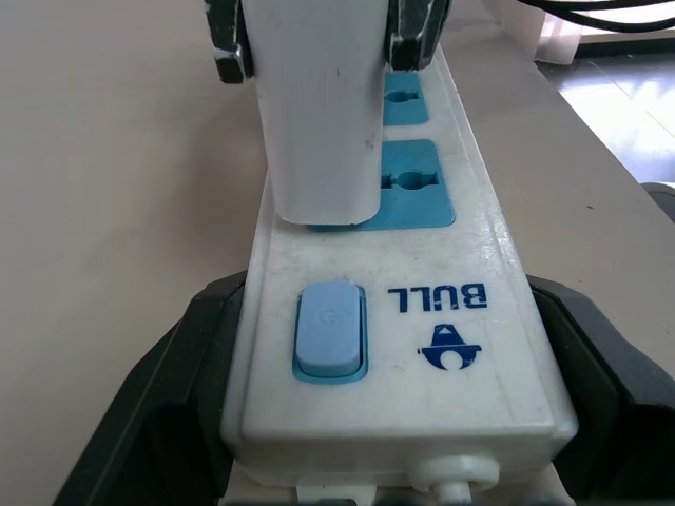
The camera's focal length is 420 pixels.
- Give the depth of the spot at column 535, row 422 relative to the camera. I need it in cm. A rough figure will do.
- Looks like 6 centimeters.
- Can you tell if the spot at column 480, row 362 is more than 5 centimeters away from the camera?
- yes
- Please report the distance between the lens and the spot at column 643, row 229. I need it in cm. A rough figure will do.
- The depth is 14 centimeters.
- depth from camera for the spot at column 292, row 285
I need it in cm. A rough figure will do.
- Roughly 8 centimeters.
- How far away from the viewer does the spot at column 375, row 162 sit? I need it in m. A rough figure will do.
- It's roughly 0.08 meters from the lens.
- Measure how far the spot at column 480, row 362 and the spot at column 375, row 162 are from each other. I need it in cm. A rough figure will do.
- About 4 centimeters, straight-line.
